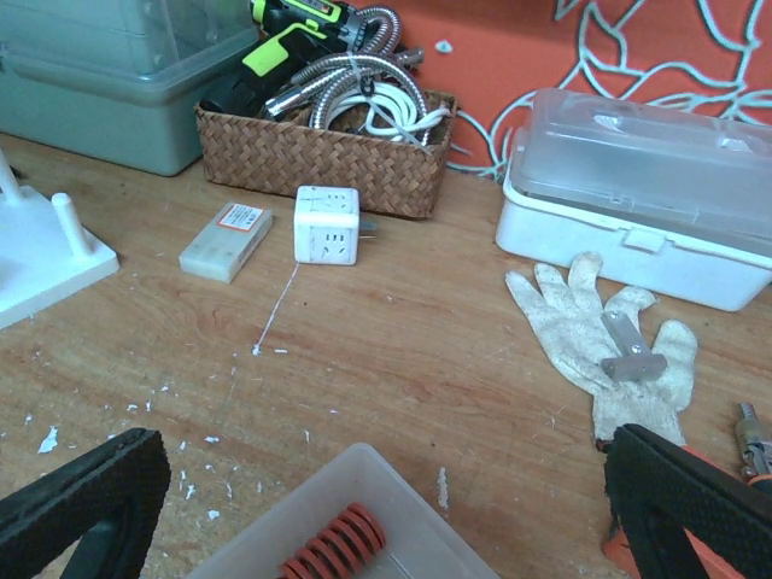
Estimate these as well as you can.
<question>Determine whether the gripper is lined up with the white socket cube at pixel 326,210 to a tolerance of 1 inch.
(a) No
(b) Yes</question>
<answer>a</answer>
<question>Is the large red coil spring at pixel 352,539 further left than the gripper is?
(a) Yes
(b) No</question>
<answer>a</answer>
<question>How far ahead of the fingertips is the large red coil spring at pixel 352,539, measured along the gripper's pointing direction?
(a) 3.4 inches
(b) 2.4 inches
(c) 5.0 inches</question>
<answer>a</answer>
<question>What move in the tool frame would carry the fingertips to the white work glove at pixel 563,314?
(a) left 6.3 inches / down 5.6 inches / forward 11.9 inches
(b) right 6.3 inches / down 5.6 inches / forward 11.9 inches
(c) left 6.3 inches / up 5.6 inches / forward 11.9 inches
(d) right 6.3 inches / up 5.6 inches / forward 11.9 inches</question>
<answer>b</answer>
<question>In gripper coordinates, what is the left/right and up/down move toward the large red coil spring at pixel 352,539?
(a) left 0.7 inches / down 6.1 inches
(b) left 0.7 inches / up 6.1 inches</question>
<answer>a</answer>
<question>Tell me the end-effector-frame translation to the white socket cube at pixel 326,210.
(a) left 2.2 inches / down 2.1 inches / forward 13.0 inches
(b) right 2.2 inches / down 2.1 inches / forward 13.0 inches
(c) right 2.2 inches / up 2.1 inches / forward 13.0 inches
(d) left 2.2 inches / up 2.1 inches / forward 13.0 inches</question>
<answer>a</answer>
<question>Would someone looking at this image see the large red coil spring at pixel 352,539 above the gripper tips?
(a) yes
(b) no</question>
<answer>b</answer>
